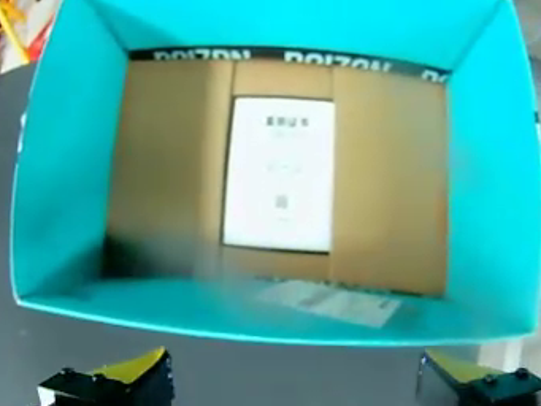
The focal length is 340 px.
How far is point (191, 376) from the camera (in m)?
0.347
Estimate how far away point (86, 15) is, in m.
0.224
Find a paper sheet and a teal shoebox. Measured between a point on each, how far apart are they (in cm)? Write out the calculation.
Paper sheet: pixel (278, 172), depth ≈ 34.5 cm
Teal shoebox: pixel (265, 310), depth ≈ 24.3 cm
Difference across the image ≈ 12.2 cm
Depth difference = 34.5 − 24.3 = 10.2 cm
Straight-line distance = √(difference across the image² + depth difference²) = √(12.2² + 10.2²) = 15.9 cm
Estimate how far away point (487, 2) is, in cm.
20.9
